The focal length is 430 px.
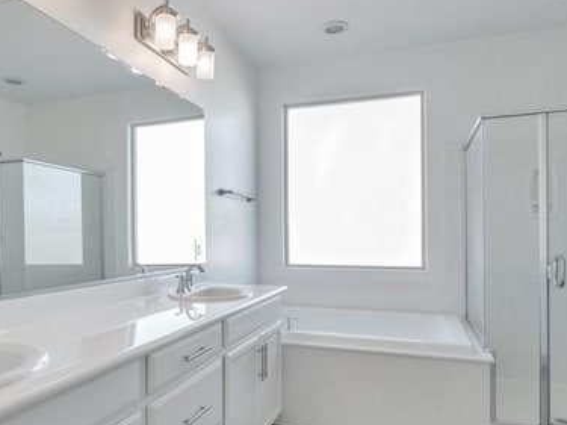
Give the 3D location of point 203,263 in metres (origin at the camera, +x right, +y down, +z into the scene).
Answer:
(-0.50, 0.32, 2.63)

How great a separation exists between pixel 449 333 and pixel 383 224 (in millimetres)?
1073

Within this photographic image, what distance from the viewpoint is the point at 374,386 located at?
8.08 feet

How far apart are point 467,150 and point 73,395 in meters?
3.20

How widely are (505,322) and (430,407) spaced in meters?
0.98

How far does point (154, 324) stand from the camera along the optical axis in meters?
1.42

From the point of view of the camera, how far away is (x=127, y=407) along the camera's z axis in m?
1.09

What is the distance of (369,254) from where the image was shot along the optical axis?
3.63 m

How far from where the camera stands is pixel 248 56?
3559 millimetres

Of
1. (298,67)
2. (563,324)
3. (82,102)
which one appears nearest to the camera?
(82,102)

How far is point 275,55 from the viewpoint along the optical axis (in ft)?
11.7

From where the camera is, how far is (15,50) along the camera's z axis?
1455mm

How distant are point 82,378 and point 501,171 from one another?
120 inches

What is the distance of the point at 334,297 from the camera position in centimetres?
360

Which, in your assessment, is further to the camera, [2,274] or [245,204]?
[245,204]

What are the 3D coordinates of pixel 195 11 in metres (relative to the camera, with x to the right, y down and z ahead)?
(-0.55, -1.22, 2.70)

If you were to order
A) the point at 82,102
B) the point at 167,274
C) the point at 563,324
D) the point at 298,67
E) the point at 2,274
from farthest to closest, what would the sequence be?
the point at 298,67, the point at 563,324, the point at 167,274, the point at 82,102, the point at 2,274

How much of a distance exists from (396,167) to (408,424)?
1963mm

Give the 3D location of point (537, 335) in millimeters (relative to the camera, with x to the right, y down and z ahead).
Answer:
(1604, 792, 2905)

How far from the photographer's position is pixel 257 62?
3.70 m

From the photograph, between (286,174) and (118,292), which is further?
(286,174)

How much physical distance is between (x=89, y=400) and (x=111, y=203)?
111cm

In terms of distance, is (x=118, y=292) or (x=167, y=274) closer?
(x=118, y=292)
